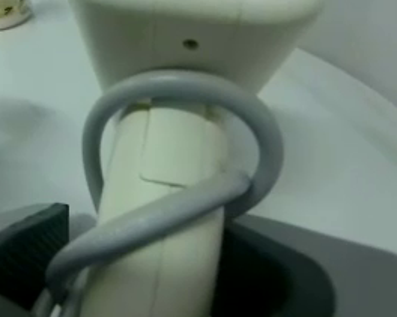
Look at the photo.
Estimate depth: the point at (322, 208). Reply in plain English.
15.6 cm, roughly.

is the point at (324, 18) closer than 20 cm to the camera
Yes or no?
No.

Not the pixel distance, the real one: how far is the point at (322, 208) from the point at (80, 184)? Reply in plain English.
Estimated: 15.6 cm.

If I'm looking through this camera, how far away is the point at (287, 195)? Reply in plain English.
15.6 cm.

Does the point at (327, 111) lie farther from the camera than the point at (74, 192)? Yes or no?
Yes.

